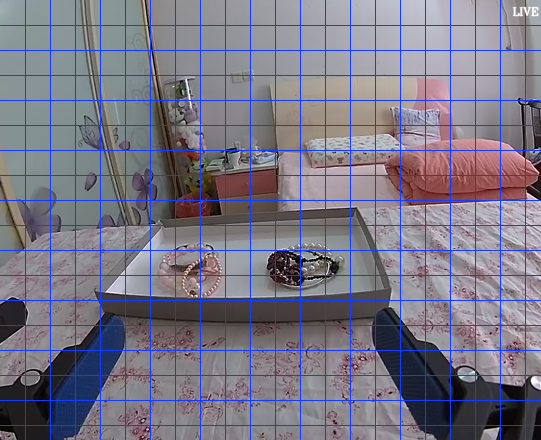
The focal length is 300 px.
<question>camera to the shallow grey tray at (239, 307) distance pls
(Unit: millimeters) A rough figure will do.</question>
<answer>roughly 281 mm</answer>
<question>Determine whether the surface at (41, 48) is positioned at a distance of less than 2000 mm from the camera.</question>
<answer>yes</answer>
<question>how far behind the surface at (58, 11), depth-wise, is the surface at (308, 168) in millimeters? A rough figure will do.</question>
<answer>roughly 931 mm</answer>
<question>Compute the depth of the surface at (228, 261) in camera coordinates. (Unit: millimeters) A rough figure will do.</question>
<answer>roughly 403 mm</answer>
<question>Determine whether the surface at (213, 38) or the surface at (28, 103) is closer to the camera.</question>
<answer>the surface at (28, 103)</answer>
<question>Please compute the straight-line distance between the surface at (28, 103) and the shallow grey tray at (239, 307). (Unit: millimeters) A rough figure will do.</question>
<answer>roughly 1264 mm</answer>
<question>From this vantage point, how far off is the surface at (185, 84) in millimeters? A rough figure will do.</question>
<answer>roughly 1991 mm</answer>
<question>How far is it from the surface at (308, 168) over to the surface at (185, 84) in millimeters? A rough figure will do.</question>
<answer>roughly 1105 mm</answer>
